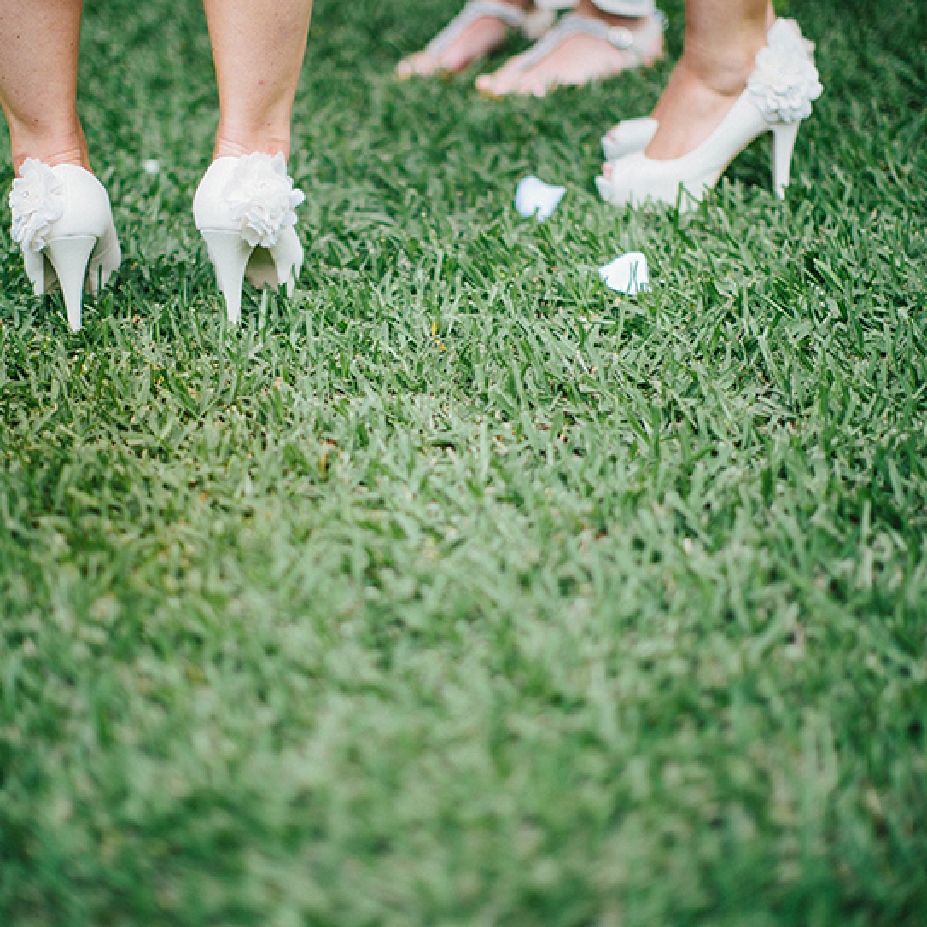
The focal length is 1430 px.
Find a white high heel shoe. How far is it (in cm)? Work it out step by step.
Pixel: (729, 139)
Opposite edges: (613, 205), (816, 74)
Size in the image = sqrt((816 - 613)^2 + (205 - 74)^2) = 242 px
Actual size: about 22.0 cm
Depth = focal length * actual size / size in the image = 1430 * 22.0 / 242 = 130.0 cm
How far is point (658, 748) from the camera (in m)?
0.83
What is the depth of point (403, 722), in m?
0.84
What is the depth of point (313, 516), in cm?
96.7
